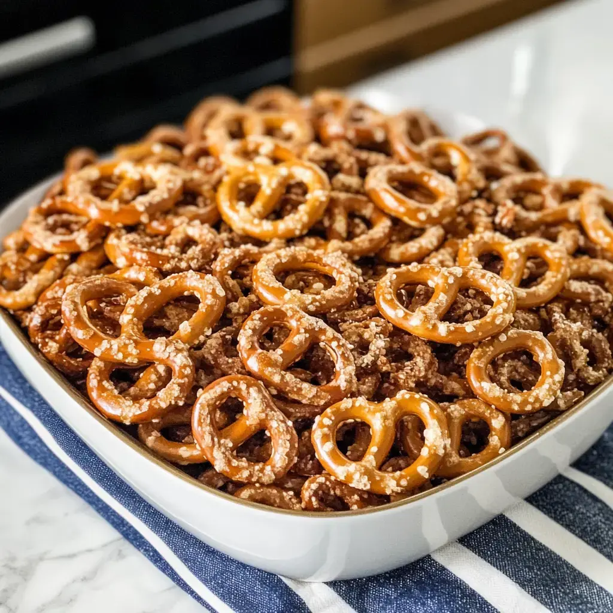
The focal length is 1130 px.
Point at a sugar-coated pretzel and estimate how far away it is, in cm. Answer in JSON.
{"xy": [443, 303], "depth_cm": 37.9}
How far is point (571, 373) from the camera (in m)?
0.387
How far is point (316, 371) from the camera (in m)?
0.381
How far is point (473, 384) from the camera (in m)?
0.371
